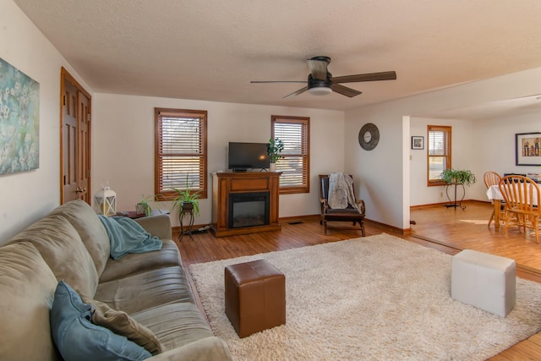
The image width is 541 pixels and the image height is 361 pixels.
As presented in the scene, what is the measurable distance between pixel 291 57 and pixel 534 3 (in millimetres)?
1945

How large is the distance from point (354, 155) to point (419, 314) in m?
4.27

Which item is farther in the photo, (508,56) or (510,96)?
(510,96)

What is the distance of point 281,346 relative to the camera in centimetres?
202

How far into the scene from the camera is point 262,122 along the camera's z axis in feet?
18.8

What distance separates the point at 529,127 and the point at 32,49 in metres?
9.54

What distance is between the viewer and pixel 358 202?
5242mm

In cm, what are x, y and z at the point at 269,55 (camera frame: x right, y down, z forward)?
(-1, -132, 296)

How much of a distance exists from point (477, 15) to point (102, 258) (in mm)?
3406

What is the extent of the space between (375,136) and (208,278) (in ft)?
14.0

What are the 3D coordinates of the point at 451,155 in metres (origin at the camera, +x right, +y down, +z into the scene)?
(5.06, -0.71, 7.86)

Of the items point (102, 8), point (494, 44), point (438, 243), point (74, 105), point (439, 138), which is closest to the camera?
point (102, 8)

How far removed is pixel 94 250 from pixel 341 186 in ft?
14.4

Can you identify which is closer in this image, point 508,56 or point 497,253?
point 508,56

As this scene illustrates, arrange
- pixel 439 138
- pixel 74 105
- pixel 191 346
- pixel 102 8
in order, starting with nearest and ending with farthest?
pixel 191 346, pixel 102 8, pixel 74 105, pixel 439 138

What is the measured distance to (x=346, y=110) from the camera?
638 cm

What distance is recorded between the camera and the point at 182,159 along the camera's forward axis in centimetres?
522

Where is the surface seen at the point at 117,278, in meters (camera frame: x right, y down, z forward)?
(-1.15, 0.74, 2.12)

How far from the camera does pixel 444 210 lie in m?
7.10

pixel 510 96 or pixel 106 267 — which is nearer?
pixel 106 267

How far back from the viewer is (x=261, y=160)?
17.7 ft

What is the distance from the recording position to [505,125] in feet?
24.3

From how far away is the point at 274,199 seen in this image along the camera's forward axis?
5.36 meters
